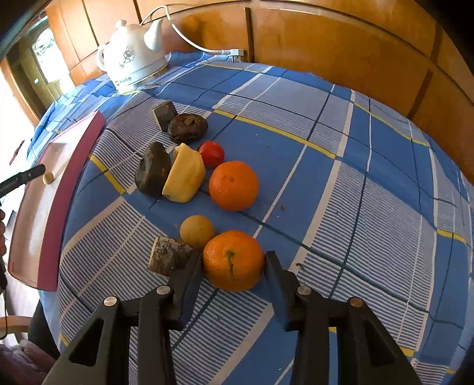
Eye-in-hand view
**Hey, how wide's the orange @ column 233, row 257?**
3.8 centimeters

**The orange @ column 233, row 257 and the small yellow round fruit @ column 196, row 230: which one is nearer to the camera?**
the orange

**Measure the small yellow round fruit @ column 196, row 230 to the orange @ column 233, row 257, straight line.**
3.8 centimeters

